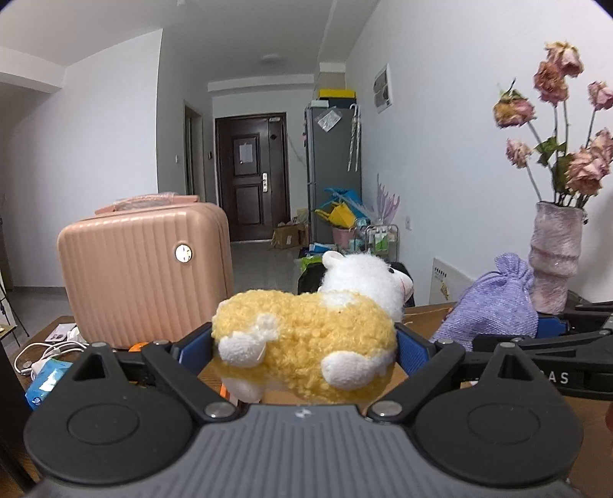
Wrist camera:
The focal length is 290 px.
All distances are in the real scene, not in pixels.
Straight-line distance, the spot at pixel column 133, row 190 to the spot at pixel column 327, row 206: one hundred eighty-eight centimetres.
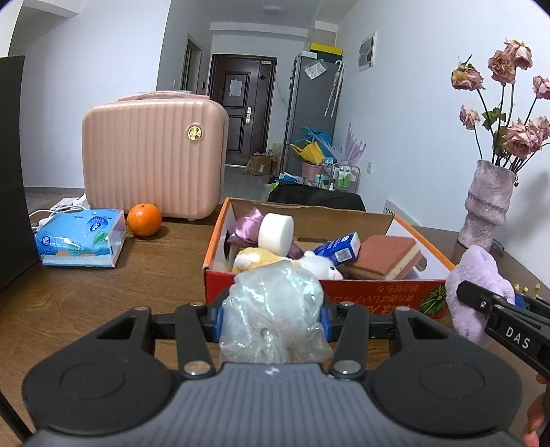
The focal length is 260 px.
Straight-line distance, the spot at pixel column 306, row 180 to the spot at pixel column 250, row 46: two hundred ninety-one centimetres.
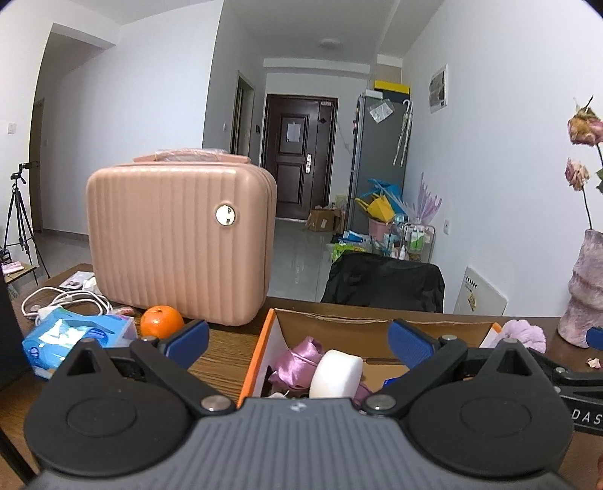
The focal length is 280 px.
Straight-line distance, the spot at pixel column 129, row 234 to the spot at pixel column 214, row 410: thirty-eight centimetres.
